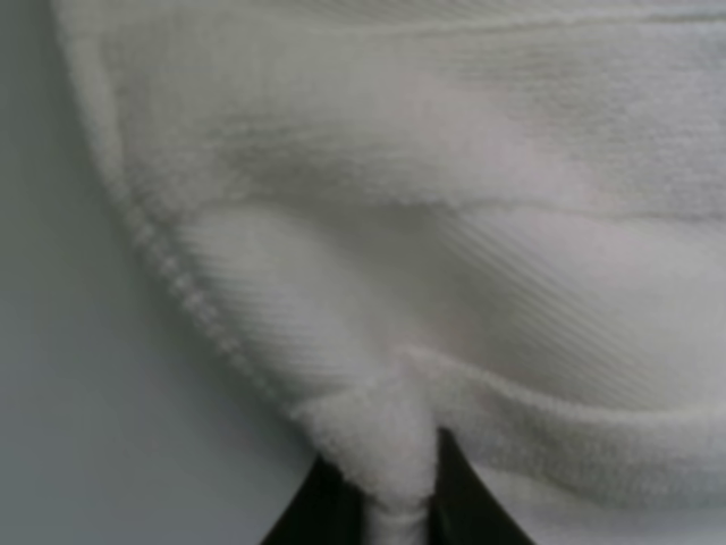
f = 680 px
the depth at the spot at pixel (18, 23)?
3.7 inches
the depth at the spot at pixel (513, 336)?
4.0 inches
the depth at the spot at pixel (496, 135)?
3.8 inches
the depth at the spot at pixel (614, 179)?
3.9 inches
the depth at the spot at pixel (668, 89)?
3.7 inches
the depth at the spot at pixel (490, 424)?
4.2 inches
